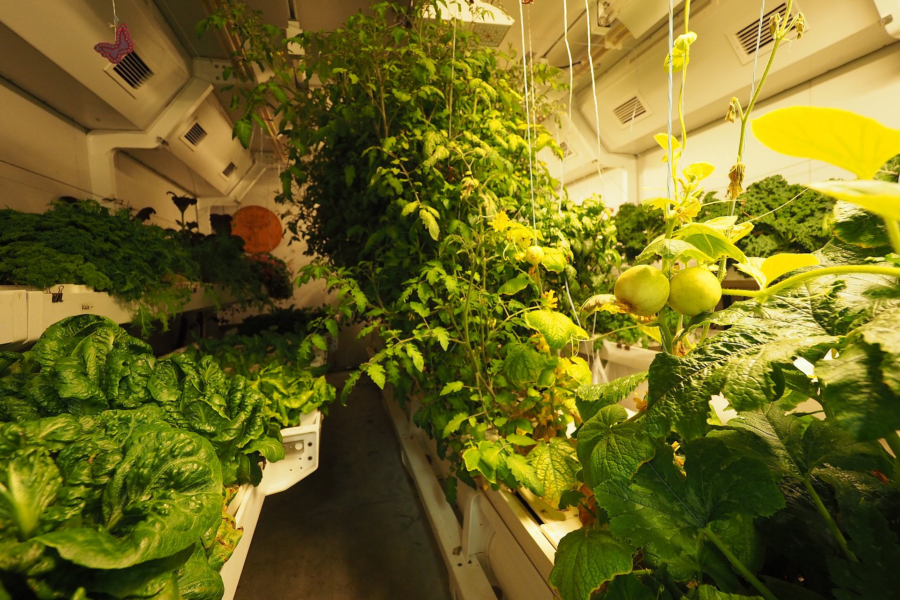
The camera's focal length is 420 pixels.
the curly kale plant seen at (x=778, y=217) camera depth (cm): 129.6
